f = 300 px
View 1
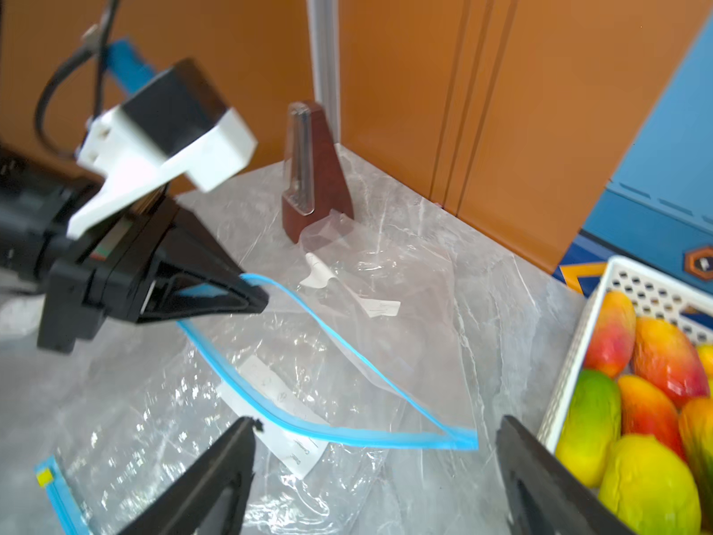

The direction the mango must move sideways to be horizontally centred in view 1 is left.
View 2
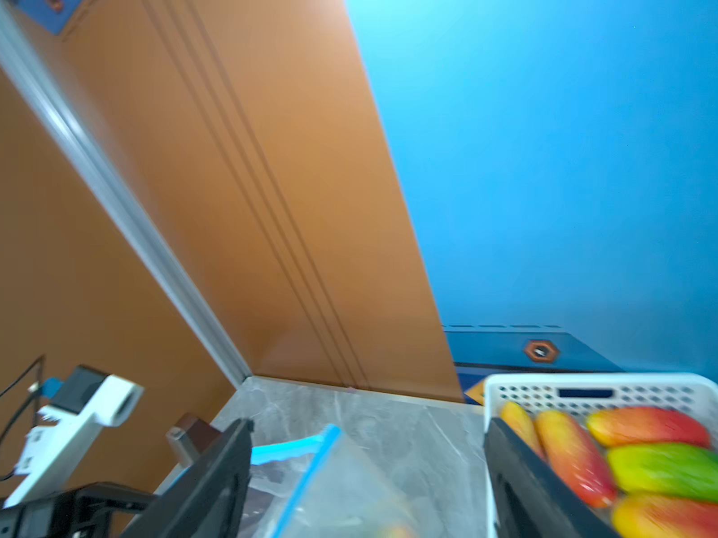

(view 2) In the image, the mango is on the right.
